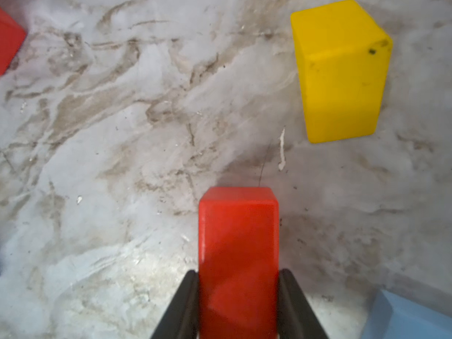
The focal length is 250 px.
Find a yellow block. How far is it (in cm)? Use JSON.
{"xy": [343, 46], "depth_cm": 8.7}
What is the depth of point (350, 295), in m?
0.11
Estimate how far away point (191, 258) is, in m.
0.12
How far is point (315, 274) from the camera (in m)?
0.12
